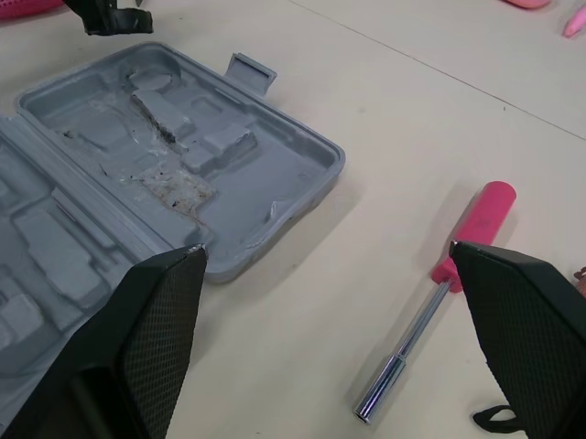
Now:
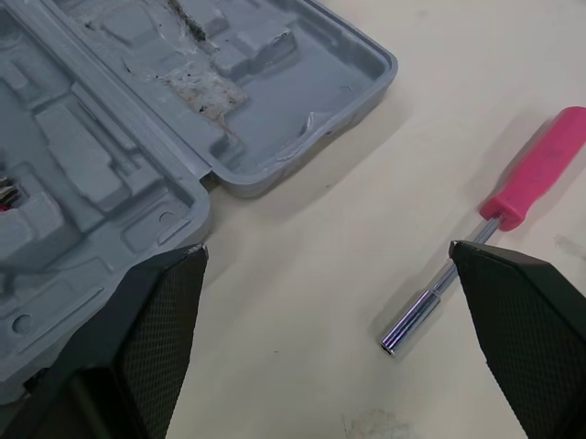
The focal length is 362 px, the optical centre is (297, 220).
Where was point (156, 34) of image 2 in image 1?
[130, 139]
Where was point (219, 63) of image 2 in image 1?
[189, 162]
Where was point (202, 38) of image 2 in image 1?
[173, 141]
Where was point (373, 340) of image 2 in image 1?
[348, 410]
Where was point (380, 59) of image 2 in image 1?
[330, 151]
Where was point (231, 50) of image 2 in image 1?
[199, 150]
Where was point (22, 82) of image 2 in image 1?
[2, 190]
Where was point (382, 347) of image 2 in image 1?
[357, 415]
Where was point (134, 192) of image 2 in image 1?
[112, 287]
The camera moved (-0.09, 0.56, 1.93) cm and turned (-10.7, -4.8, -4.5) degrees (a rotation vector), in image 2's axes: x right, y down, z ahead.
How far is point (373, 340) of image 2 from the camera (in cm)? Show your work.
Same point in image 1: (348, 410)
Lens distortion: small
With the camera's turn undone = (348, 410) rotated by (10.7, 4.8, 4.5) degrees = (363, 337)
Disparity in x = 363 - 373 = -10 px
Pixels from centre = 363 - 297 = 66 px
Depth = (focal length * move right - pixels from centre * move ahead) / disparity = (362 * (-0.09) - 66 * 1.93) / (-10) = (-32.58 - 127.38) / (-10) = -159.96 / (-10) = 16.0 cm
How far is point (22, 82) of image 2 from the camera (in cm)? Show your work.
Same point in image 1: (2, 190)
Lens distortion: too large to triangulate
Depth ~ 19.4 cm
